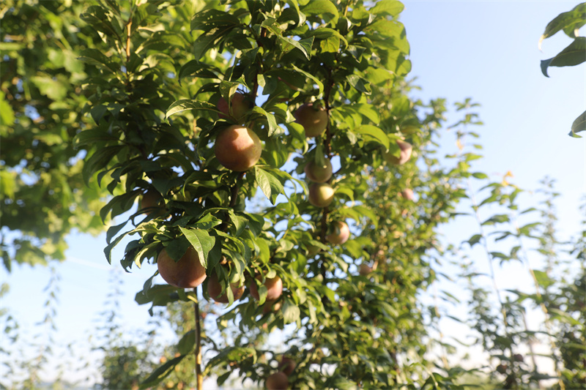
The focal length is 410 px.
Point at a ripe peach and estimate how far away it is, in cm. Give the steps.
Pixel: (182, 269)
Edge pixels: (157, 263), (205, 275)
Apparent size = √((205 − 157)² + (275 − 263)²) = 49 px
True size ≈ 6.0 cm
Depth = focal length × true size / apparent size = 410 × 6.0 / 49 = 50.2 cm
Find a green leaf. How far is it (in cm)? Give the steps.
Pixel: (190, 106)
Edge pixels: (167, 108), (214, 105)
Apparent size = √((214 − 167)² + (108 − 105)²) = 47 px
True size ≈ 5.6 cm
Depth = focal length × true size / apparent size = 410 × 5.6 / 47 = 48.9 cm
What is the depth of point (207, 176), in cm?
54.5
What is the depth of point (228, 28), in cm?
57.9
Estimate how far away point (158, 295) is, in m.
0.642
